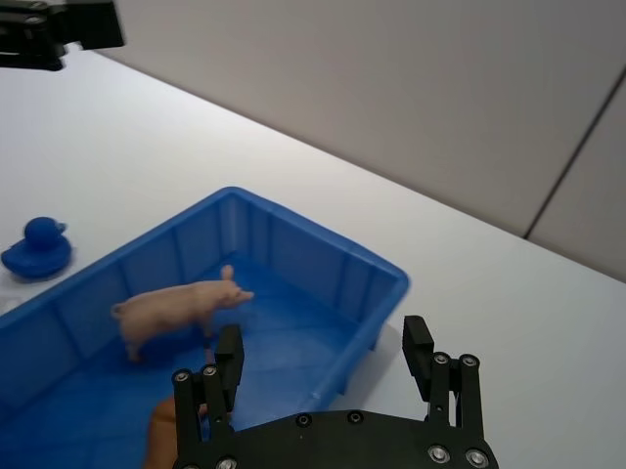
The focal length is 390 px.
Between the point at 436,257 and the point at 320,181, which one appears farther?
the point at 320,181

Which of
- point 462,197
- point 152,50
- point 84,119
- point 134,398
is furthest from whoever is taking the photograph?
point 152,50

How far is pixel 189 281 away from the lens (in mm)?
334

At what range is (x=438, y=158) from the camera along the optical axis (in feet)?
1.538

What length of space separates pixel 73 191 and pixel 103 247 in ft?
0.361

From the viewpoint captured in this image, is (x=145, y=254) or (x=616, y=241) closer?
(x=145, y=254)

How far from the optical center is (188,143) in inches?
21.01

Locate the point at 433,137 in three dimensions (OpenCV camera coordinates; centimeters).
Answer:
(14.7, -11.7, 45.9)

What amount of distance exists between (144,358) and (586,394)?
0.339 meters

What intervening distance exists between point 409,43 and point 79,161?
419mm

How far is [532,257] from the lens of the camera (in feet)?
1.382

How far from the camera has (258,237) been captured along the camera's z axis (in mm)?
346

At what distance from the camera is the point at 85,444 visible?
0.233 metres

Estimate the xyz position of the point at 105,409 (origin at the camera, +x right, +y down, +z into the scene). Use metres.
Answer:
(-0.134, 0.114, 0.249)

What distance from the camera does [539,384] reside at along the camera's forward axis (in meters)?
0.301

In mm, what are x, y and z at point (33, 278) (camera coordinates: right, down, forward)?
(-240, 38, 330)

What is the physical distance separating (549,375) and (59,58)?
37.9cm

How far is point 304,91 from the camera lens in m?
0.536

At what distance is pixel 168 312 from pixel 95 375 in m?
0.068

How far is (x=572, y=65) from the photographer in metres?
0.350

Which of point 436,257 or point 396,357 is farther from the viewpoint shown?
point 436,257

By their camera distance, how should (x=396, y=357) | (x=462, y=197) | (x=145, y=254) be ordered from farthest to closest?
(x=462, y=197) → (x=396, y=357) → (x=145, y=254)

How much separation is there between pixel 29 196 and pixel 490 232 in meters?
0.520
